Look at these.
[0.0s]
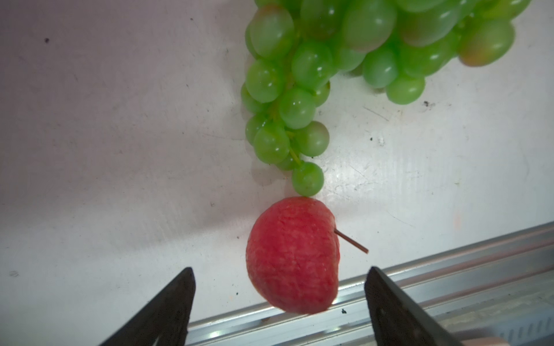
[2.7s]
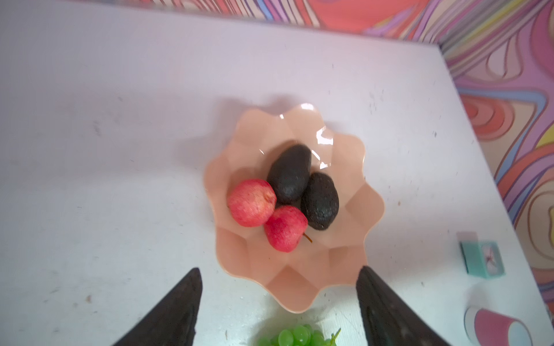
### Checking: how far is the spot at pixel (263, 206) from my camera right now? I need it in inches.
9.2

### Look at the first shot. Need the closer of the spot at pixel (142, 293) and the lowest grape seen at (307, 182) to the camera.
lowest grape seen at (307, 182)

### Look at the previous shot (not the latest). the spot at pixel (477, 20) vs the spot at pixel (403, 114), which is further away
spot at pixel (403, 114)

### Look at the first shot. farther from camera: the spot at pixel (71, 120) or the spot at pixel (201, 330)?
spot at pixel (201, 330)

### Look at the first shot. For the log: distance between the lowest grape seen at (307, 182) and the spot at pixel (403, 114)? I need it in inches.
3.3

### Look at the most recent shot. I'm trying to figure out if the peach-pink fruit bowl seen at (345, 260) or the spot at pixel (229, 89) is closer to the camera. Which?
peach-pink fruit bowl seen at (345, 260)

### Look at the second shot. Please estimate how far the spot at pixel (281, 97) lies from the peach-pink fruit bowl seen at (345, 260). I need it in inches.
10.9

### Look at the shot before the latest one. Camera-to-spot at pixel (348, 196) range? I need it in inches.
5.6

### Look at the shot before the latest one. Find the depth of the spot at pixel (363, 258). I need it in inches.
6.2

